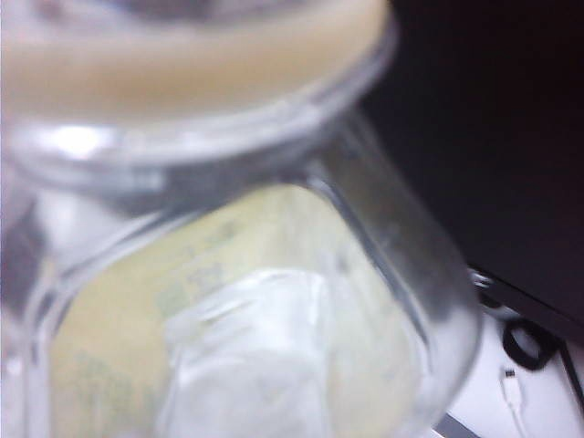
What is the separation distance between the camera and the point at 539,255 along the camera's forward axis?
0.22m

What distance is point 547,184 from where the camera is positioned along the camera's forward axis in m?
0.20

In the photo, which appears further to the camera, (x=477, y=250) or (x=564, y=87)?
(x=477, y=250)

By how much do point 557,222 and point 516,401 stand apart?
0.15m

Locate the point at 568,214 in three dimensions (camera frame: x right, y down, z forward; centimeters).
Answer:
(13.2, -0.1, 20.3)

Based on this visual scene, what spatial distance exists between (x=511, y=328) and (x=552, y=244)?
0.12 m

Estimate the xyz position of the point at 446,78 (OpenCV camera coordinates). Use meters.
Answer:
(0.074, -0.069, 0.206)

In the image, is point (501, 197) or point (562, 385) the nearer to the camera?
point (501, 197)

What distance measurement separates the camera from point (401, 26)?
20.7 cm

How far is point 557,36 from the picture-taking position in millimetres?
171

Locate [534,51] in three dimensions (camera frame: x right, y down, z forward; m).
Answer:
(0.102, -0.071, 0.179)

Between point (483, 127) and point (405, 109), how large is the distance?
4.1cm

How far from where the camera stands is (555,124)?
188 millimetres

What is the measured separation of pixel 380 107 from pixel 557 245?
4.61 inches

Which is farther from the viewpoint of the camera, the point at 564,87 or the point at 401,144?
the point at 401,144

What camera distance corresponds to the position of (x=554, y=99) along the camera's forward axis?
0.18 meters

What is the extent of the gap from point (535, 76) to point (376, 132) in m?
0.09

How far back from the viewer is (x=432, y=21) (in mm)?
197

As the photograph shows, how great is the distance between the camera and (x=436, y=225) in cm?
25.0

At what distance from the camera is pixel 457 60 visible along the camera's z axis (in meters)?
0.20

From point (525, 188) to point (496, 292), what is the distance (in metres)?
0.07
